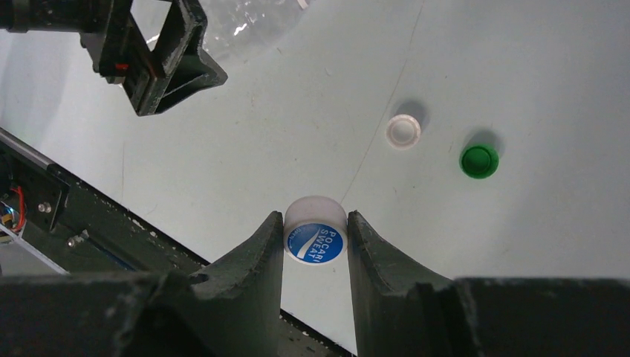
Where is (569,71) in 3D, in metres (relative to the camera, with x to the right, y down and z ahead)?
(0.205, -0.088, 0.257)

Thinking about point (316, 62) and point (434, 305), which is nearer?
point (434, 305)

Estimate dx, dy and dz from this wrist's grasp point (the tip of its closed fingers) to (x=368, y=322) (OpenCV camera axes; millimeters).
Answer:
(15, 21, -63)

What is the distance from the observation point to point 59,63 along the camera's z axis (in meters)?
0.387

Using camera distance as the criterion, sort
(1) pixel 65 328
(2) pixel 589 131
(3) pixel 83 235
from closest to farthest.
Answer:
(1) pixel 65 328, (2) pixel 589 131, (3) pixel 83 235

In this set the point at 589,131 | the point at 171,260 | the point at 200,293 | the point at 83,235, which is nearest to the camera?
the point at 200,293

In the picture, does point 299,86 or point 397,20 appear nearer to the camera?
point 397,20

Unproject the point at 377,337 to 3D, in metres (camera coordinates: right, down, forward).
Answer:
(0.014, 0.037, 0.074)

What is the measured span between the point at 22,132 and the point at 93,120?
0.391 feet

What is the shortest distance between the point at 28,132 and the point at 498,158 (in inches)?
21.65

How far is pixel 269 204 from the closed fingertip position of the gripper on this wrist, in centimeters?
19.6

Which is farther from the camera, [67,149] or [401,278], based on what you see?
[67,149]

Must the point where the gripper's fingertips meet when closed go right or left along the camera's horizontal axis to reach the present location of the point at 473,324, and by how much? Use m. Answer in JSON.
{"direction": "right", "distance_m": 0.017}

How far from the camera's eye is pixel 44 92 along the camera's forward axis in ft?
1.306

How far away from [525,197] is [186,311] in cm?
30.4

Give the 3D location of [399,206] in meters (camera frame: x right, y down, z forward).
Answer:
(0.077, 0.026, 0.304)

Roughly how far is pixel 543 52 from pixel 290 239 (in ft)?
0.877

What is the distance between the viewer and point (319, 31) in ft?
0.997

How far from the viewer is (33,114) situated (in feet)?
1.335

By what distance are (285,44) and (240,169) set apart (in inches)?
5.32

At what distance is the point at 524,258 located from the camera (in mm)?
282

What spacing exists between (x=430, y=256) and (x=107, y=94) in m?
0.402

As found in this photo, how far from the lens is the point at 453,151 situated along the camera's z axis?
0.287 metres

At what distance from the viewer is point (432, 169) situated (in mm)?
293

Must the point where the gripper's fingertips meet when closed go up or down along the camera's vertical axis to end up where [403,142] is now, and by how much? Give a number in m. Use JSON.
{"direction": "up", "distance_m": 0.051}

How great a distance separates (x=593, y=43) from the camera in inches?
9.90

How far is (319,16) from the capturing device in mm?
302
